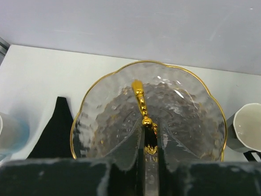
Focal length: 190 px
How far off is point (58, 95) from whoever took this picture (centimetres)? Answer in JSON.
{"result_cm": 51.0}
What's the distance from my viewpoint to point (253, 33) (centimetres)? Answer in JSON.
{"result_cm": 32.1}
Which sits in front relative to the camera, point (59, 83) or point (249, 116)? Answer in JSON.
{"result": "point (249, 116)"}
